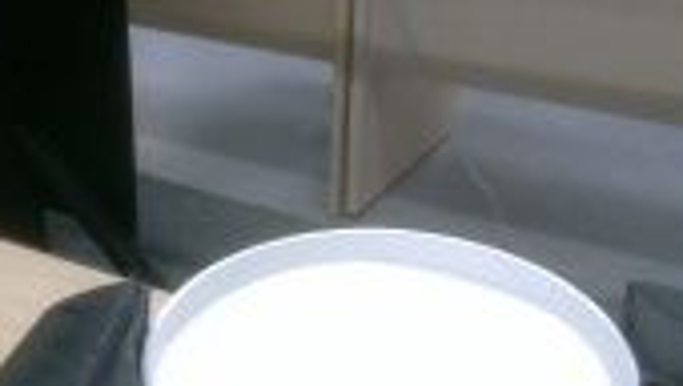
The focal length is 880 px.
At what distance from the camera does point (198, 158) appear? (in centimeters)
Around 210.2 centimeters
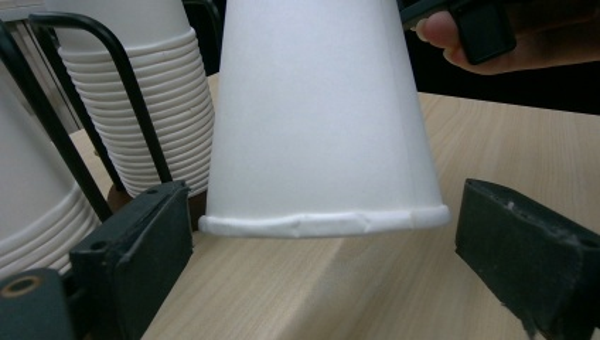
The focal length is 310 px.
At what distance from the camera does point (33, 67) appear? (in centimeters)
Around 122.6 centimeters
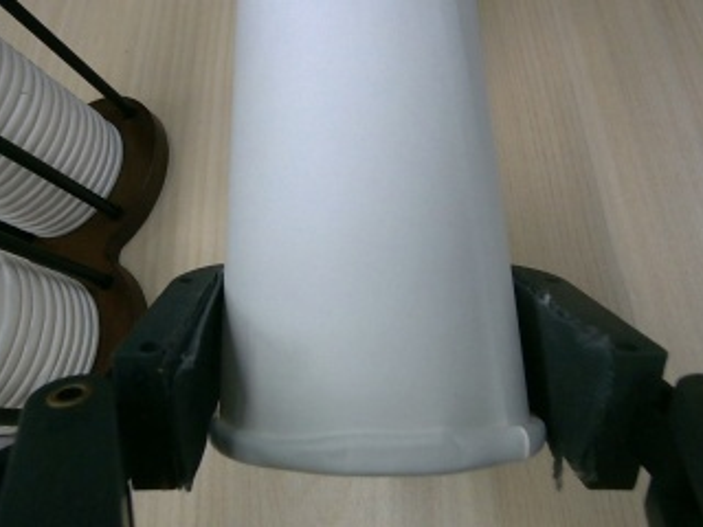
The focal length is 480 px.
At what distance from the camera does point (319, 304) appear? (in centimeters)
Around 6.5 centimeters
